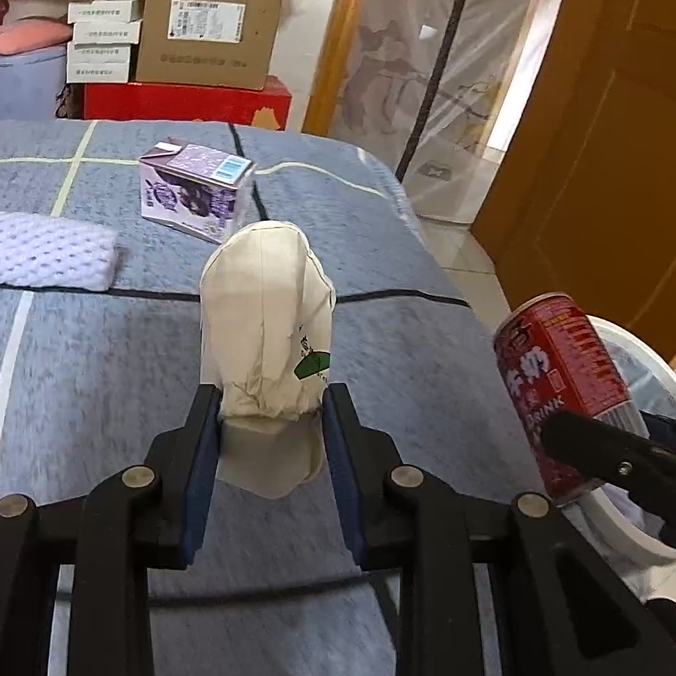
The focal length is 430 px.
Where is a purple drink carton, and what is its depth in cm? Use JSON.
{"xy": [197, 189], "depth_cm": 25.8}
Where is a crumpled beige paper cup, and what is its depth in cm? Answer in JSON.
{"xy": [268, 327], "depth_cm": 12.5}
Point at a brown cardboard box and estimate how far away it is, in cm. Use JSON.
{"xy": [210, 16], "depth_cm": 62.5}
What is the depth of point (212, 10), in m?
0.618
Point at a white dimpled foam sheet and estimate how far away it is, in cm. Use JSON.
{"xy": [32, 250], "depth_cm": 20.1}
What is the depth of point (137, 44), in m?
0.637
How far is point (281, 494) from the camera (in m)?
0.122
